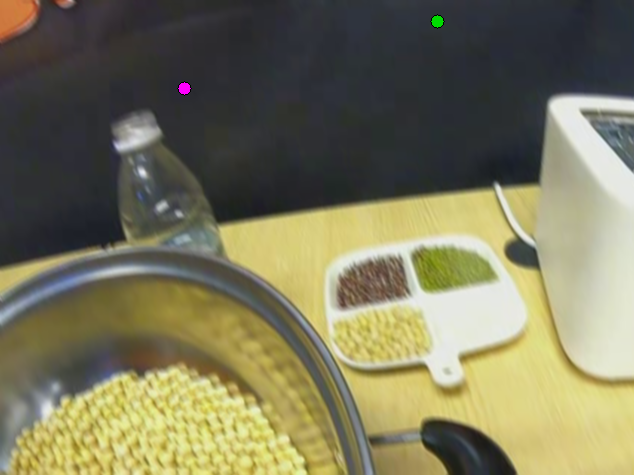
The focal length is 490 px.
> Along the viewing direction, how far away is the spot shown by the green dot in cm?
52.9 cm
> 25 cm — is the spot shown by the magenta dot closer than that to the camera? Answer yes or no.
No
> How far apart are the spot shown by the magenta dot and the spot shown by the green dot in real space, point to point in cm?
31.5 cm
